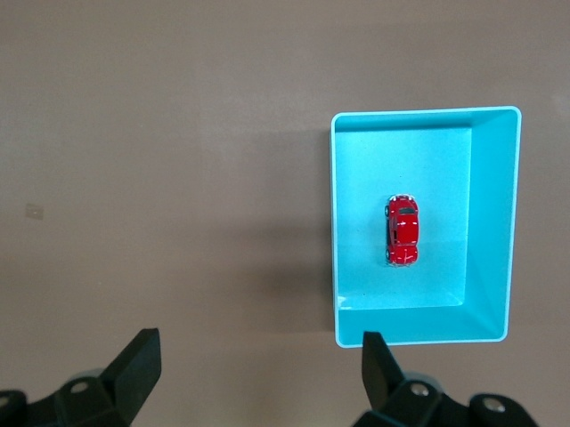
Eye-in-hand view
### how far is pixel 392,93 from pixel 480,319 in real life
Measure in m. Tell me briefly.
Straight-line distance, pixel 480,319 to pixel 392,93: 0.369 meters.

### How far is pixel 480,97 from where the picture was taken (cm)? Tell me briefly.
The camera is separated from pixel 480,97 by 52.0 centimeters.

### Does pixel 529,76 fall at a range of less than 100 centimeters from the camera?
Yes.

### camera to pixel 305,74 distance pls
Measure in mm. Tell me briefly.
The distance from the camera to pixel 305,74 is 519 millimeters.

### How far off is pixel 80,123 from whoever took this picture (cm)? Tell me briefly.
Relative to the camera, pixel 80,123 sits at a depth of 53.3 centimeters.

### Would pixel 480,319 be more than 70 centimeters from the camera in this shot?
No.

